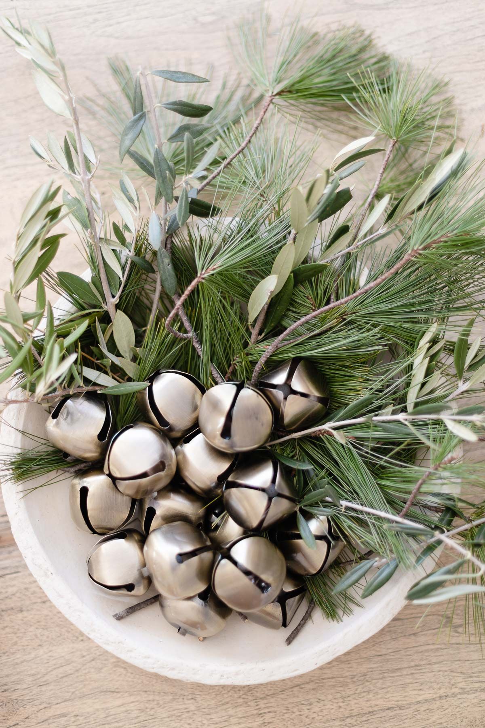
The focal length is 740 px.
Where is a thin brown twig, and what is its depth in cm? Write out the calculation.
Position in the image: (241, 147)
Edges: (201, 191), (273, 96)
Size in the image = sqrt((273 - 201)^2 + (191 - 96)^2) = 119 px
Real size: about 10.3 cm
Distance = focal length * real size / size in the image = 740 * 10.3 / 119 = 64.1 cm
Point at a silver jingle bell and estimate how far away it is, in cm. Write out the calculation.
Position in the image: (179, 560)
Edges: (169, 523), (188, 596)
Size in the image = sqrt((188 - 169)^2 + (596 - 523)^2) = 75 px
Real size: about 6.0 cm
Distance = focal length * real size / size in the image = 740 * 6.0 / 75 = 59.2 cm
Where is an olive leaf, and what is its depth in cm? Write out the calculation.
Position in the image: (180, 76)
Edges: (150, 72), (208, 81)
Size in the image = sqrt((208 - 150)^2 + (81 - 72)^2) = 59 px
Real size: about 4.7 cm
Distance = focal length * real size / size in the image = 740 * 4.7 / 59 = 58.9 cm
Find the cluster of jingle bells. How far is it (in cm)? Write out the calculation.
Position in the image: (197, 496)
Edges: (90, 394), (295, 610)
Size in the image = sqrt((295 - 90)^2 + (610 - 394)^2) = 298 px
Real size: about 24.4 cm
Distance = focal length * real size / size in the image = 740 * 24.4 / 298 = 60.6 cm
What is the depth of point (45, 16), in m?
0.739
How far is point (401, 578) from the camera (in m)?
0.620
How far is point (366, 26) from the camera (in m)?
0.742
